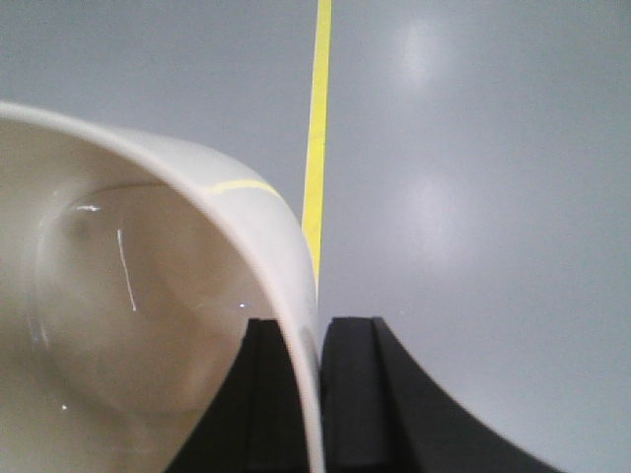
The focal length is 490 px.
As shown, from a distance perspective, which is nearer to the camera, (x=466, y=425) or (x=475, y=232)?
(x=466, y=425)

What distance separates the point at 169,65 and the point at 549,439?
1.63m

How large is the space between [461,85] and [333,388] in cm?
170.6

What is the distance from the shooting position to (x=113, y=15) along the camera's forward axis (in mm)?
2028

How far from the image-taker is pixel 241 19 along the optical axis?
196.5 centimetres

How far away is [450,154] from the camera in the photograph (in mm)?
1452

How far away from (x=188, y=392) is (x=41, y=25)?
2.29 meters

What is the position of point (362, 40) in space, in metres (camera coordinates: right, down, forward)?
(0.173, -0.676, 1.842)

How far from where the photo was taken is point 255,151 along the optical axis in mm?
1489

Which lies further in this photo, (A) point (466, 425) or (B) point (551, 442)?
(B) point (551, 442)

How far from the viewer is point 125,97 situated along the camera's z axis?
1676mm

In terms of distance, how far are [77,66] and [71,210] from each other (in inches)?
74.87

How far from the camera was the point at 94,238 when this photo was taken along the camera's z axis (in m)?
0.17

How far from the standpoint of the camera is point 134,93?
5.542 feet

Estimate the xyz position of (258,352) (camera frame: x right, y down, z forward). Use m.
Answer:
(-0.012, 0.027, 0.098)

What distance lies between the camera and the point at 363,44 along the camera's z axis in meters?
1.82

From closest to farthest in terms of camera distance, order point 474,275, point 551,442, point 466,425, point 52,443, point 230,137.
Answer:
1. point 466,425
2. point 52,443
3. point 551,442
4. point 474,275
5. point 230,137

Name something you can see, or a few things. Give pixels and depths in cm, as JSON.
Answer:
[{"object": "white bin", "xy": [129, 297], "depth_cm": 18.4}]
